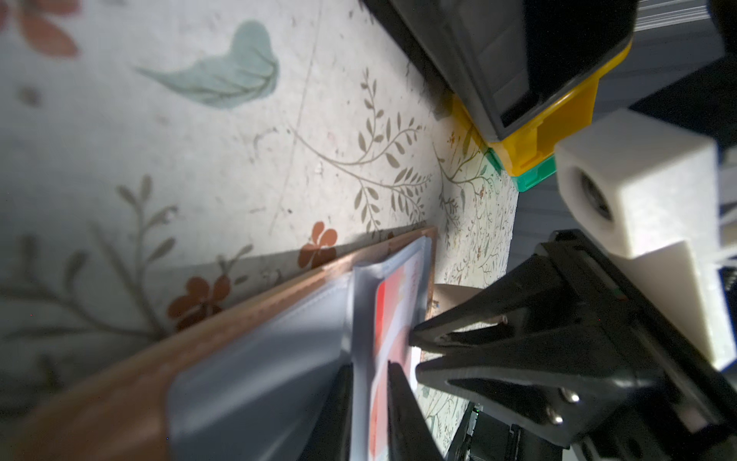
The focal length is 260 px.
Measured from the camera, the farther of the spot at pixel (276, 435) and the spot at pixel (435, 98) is the spot at pixel (435, 98).
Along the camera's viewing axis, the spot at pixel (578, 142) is 7.8 centimeters out.
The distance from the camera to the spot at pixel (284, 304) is 6.9 centimeters.
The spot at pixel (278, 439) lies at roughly 7.1 centimeters from the camera.
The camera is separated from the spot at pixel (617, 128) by 7.2 centimeters.
